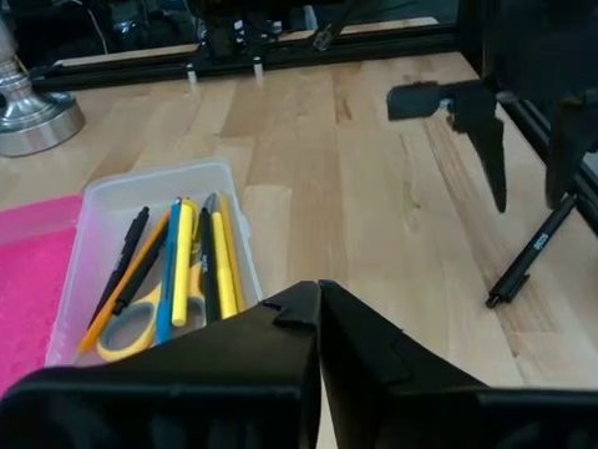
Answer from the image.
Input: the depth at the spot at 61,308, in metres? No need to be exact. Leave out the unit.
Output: 0.25
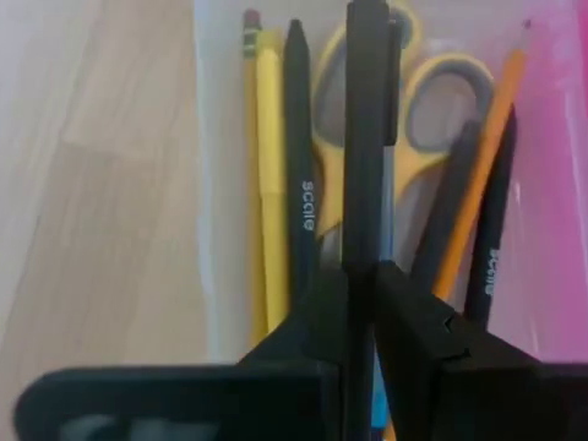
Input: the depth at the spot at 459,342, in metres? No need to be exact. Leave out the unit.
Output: 0.06
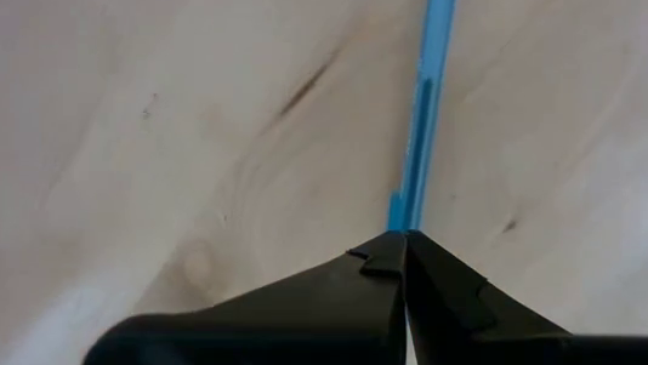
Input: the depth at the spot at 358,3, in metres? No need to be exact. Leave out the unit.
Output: 0.12
